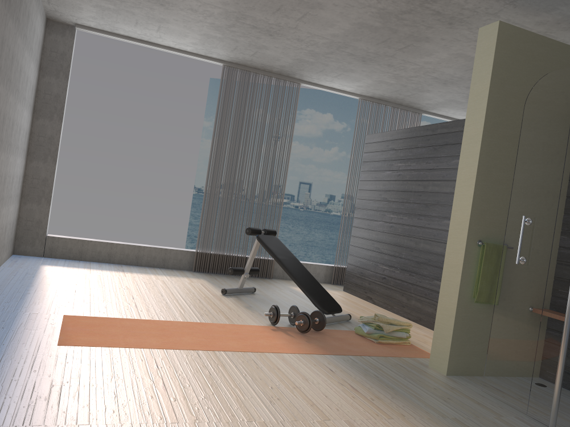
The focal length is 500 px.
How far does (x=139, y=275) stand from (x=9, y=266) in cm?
130

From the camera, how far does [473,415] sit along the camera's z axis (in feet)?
9.28

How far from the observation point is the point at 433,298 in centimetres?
511

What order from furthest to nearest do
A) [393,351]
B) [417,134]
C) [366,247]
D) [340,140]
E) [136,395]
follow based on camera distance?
[340,140], [366,247], [417,134], [393,351], [136,395]

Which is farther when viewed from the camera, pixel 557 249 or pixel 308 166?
pixel 308 166

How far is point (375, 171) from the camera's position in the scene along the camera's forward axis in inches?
256

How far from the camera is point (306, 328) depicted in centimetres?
408

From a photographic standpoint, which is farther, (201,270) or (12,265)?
(201,270)

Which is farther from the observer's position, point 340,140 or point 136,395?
point 340,140

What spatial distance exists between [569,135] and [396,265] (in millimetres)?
3098

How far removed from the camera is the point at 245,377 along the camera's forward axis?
2.90 meters

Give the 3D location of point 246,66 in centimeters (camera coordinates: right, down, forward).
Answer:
(-51, -193, 661)

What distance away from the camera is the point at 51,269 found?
5339mm

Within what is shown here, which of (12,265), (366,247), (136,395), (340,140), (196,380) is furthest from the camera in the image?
(340,140)

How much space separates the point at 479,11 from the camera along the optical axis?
3.99m

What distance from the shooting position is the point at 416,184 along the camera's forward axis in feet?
18.5

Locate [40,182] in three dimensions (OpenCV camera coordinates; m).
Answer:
(-2.88, -0.36, 5.94)

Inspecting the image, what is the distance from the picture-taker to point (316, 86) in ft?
22.9

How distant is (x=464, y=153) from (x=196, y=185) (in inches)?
1373

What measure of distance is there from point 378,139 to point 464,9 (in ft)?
8.59

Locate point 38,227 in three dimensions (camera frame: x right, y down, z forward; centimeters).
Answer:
(-291, 16, 596)

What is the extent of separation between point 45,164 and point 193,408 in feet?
14.9

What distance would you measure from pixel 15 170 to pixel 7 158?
59 centimetres
